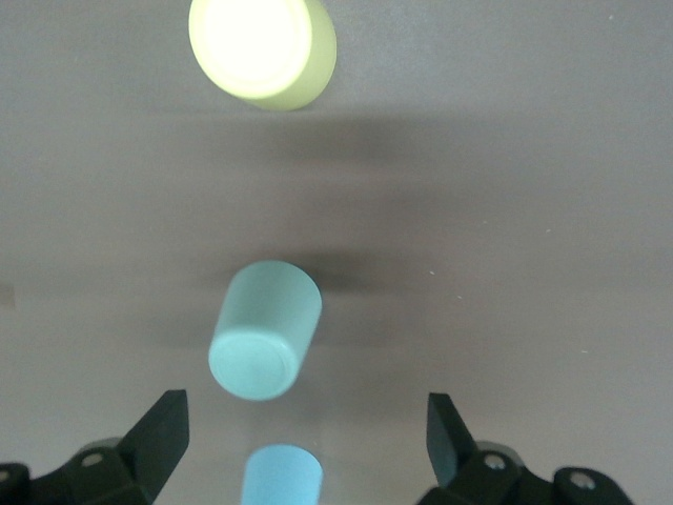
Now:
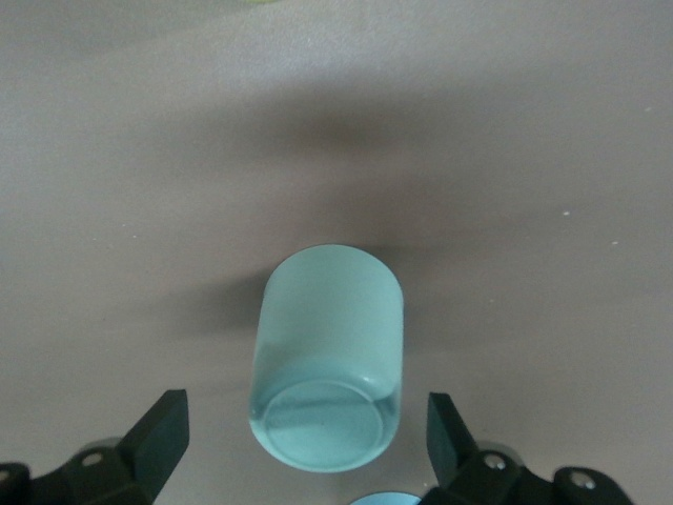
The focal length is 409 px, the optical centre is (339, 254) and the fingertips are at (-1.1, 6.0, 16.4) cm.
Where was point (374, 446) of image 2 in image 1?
[280, 386]
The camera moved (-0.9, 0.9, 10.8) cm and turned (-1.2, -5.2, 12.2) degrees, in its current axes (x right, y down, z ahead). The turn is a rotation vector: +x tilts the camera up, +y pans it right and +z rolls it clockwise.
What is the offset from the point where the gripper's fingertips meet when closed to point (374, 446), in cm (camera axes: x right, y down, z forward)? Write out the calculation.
In image 1: (280, 386)
Lens distortion: small
With the camera's turn undone = (280, 386) rotated by (1.2, 5.2, -12.2) degrees = (345, 381)
Shift in y = 381 - 446 = -65 px
Pixels from centre = 381 - 254 = 127 px
Depth = (focal length · move down - pixels from centre · move ahead) / shift = (409 · 0.9 - 127 · 10.8) / (-65) = (368.1 - 1371.6) / (-65) = -1003.5 / (-65) = 15.4 cm
Right of the camera = (x - centre x) · depth / focal length = (374 - 339) · 15.4 / 409 = 1.3 cm
Down from the camera = (y - centre y) · depth / focal length = (446 - 254) · 15.4 / 409 = 7.2 cm
Offset = (right, down, depth) - fingertips = (1.3, 7.2, 15.4) - (-1.1, 6.0, 16.4) = (2.4, 1.2, -1.0) cm
Between the fingers? maybe
